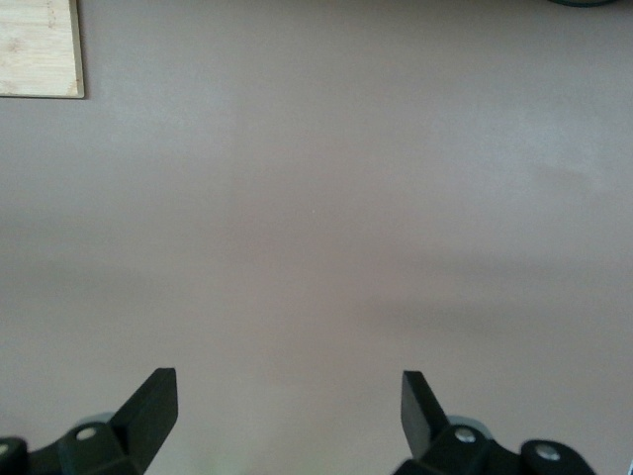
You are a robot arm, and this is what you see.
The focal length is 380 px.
Where in the image do you see the cutting board, and how far from the camera (in centimetres)?
(41, 49), 53 centimeters
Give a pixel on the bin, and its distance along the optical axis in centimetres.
I can't see the bin here.
What is the depth value of point (307, 27)? A rough figure will do. Reply in plain English.
The z-distance from the camera to point (307, 27) is 54 centimeters.
Which of point (117, 74) and point (278, 382) is the camera farther from? Reply in plain English.
Between point (117, 74) and point (278, 382), the more distant from the lens is point (278, 382).
